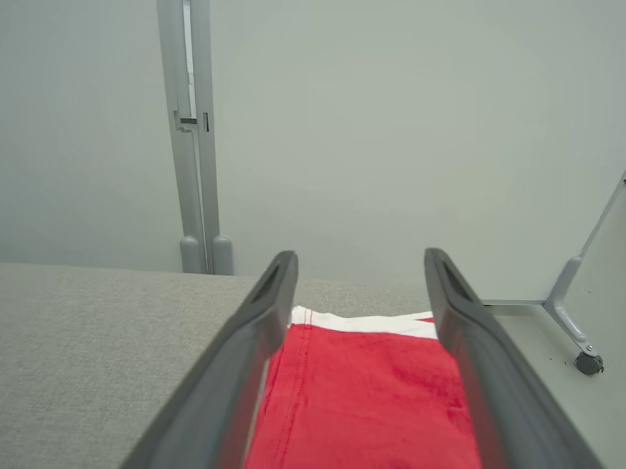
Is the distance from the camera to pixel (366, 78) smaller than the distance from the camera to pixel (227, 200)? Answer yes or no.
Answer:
yes
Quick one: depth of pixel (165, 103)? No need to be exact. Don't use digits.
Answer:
five hundred ninety-seven millimetres
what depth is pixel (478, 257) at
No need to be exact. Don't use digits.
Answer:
seven hundred eighty-four millimetres
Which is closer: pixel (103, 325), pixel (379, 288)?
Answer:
pixel (103, 325)
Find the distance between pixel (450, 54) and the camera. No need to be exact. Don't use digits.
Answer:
five hundred sixty millimetres
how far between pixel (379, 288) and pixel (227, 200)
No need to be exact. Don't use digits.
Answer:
four hundred eleven millimetres
